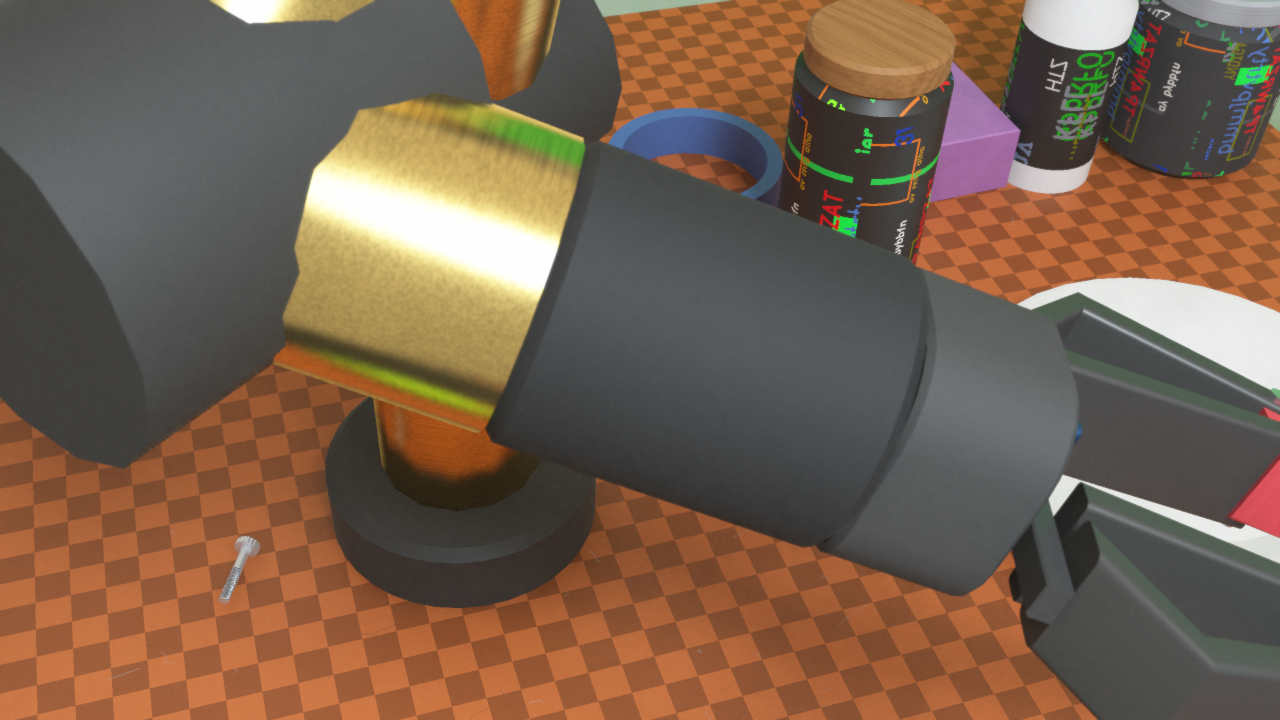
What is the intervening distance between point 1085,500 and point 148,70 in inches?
7.39

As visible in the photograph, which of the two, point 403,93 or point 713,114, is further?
point 713,114

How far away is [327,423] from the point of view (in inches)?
24.59

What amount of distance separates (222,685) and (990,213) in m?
0.454

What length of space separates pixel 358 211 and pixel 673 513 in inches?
14.14

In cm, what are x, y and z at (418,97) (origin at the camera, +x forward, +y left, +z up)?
(26.5, 4.1, 4.9)

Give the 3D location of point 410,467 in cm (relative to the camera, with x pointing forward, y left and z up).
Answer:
(53.5, 8.6, -4.0)

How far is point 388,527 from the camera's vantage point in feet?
1.763

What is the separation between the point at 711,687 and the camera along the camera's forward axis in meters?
0.532

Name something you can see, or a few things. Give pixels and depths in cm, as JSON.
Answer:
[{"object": "bolt", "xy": [244, 552], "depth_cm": 56.2}]

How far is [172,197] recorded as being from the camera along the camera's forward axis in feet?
0.759

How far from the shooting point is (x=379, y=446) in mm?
553

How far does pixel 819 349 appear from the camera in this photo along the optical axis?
265mm

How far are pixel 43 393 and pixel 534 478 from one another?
0.304 meters

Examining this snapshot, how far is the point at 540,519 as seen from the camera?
1.781 feet

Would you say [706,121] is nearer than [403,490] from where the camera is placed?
No

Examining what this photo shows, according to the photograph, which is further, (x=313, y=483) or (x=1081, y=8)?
(x=1081, y=8)

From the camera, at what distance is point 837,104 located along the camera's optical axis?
1.938 feet
